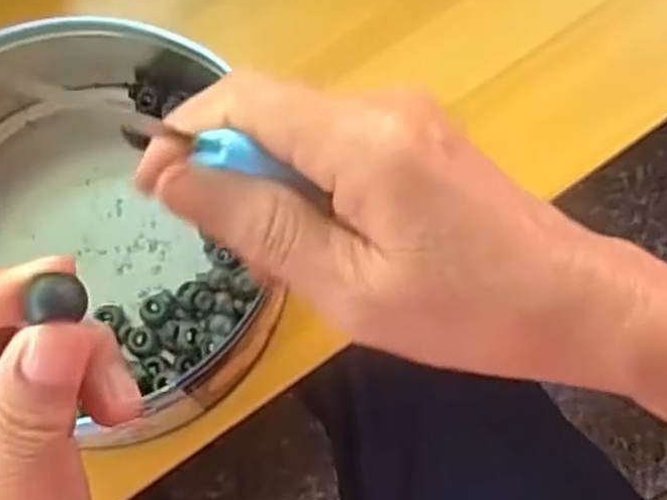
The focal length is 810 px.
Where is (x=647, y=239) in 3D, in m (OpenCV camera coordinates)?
(0.378, -0.011, 0.987)

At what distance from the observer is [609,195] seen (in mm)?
999

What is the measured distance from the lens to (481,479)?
1.614ft

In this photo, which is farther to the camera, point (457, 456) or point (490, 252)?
point (457, 456)

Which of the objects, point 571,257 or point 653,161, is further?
point 653,161

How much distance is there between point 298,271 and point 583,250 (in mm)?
80

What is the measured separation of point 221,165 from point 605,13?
32.4cm

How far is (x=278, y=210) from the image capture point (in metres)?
0.220

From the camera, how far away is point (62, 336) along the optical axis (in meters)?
0.203

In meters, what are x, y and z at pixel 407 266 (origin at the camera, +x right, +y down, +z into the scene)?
(0.019, 0.004, 0.214)

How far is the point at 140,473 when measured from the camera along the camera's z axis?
378mm

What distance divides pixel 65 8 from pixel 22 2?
2.3 centimetres

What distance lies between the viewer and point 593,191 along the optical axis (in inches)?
39.32

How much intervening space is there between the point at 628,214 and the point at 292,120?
33.76 inches

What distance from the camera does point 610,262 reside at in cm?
23.1

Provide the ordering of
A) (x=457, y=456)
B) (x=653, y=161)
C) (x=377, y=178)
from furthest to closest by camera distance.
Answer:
(x=653, y=161), (x=457, y=456), (x=377, y=178)

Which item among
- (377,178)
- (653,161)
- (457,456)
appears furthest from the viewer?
(653,161)

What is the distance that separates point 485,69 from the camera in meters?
0.454

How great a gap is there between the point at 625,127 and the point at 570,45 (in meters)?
0.056

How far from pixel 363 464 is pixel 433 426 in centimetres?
5.5

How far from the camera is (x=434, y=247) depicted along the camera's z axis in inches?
8.35

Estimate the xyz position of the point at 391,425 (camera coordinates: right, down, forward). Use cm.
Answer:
(3.7, 11.3, 51.8)
